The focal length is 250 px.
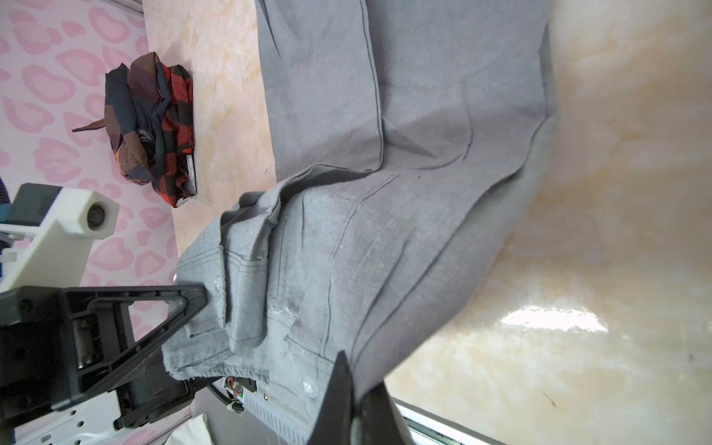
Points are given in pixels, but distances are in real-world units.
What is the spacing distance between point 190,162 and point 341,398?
0.542 metres

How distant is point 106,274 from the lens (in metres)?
0.580

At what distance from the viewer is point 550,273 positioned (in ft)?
0.494

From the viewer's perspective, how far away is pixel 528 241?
0.510ft

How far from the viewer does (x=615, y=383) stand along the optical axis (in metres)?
0.137

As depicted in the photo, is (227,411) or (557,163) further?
(227,411)

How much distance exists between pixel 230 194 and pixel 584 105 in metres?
0.424

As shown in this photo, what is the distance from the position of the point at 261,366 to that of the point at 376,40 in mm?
239

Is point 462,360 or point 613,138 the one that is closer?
point 613,138

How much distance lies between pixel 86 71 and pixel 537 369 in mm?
940

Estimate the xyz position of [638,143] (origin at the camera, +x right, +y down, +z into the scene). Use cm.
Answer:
(14.1, -3.7, 12.3)

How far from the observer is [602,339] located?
13.9 centimetres

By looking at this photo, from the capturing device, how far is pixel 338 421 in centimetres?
6.2

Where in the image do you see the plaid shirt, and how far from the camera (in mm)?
(150, 123), 438 mm

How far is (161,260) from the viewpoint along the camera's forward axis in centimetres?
65.8

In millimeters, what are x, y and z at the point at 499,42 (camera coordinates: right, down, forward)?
(84, -98, 144)

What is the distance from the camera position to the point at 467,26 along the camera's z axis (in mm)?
153

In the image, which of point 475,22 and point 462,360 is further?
point 462,360
